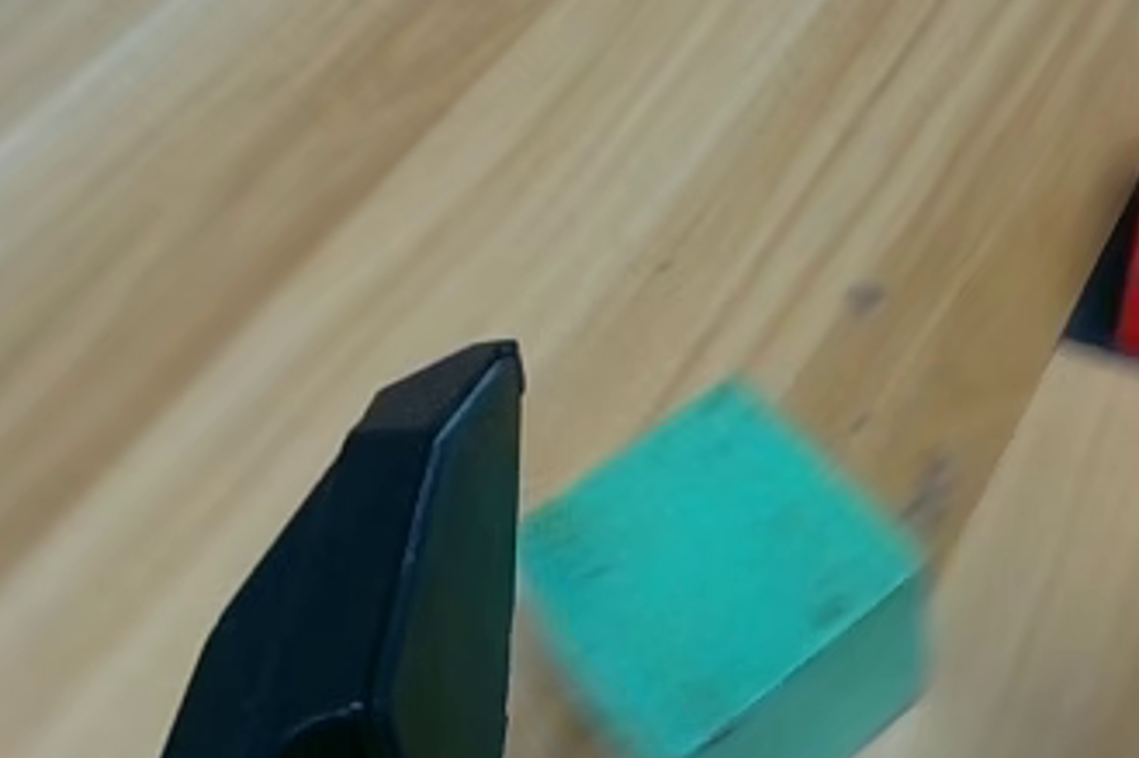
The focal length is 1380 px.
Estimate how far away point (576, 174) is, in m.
0.281
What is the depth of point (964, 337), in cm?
24.9
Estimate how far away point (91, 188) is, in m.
0.290
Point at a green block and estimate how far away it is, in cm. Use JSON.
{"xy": [725, 597], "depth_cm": 17.9}
